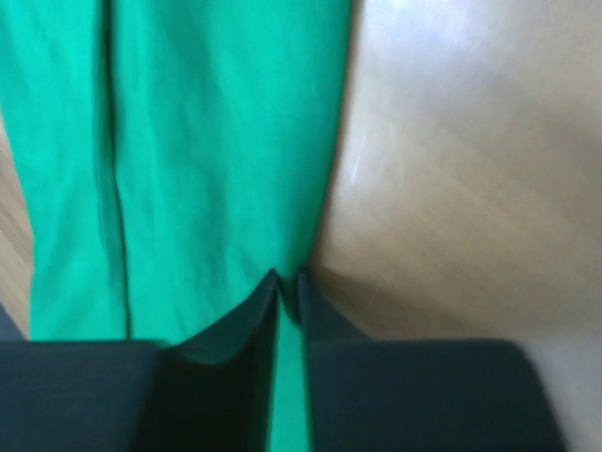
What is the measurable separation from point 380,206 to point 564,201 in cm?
5.1

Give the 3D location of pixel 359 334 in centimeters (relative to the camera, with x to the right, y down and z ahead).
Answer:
(1.3, 2.4, 8.3)

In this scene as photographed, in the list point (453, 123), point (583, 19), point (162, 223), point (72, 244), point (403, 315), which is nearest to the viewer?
point (583, 19)

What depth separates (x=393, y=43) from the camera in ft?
0.352

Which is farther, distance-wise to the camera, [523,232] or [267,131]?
[267,131]

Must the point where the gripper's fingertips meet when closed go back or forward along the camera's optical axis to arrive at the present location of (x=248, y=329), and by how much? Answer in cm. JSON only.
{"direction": "back", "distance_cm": 6.2}

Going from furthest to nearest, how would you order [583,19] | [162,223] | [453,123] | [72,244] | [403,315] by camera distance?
[72,244] → [162,223] → [403,315] → [453,123] → [583,19]

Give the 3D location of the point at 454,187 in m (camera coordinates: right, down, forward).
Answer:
(0.045, -0.012, 0.110)

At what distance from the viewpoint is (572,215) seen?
0.097 metres

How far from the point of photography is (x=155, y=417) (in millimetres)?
33

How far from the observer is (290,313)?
137 mm

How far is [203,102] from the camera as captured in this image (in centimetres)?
14.7

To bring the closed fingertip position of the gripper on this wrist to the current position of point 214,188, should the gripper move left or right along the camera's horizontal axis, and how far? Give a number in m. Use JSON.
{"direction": "left", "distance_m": 0.032}

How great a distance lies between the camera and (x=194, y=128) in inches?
6.06

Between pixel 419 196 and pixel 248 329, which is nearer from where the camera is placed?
pixel 248 329

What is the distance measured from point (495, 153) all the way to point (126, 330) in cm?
23.0

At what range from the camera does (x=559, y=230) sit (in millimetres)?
99

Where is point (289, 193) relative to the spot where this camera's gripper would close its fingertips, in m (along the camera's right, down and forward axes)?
(0.001, -0.032, -0.014)

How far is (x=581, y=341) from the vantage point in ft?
0.340

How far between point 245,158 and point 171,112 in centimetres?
4.2

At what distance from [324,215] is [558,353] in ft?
0.277

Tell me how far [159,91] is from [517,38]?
131 mm

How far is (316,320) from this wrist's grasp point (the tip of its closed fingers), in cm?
5.8

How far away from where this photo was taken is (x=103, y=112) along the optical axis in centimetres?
18.0

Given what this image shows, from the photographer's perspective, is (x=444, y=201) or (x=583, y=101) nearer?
(x=583, y=101)

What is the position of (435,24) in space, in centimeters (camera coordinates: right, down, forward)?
(3.6, -5.6, 10.0)

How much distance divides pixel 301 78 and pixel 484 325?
3.88 inches
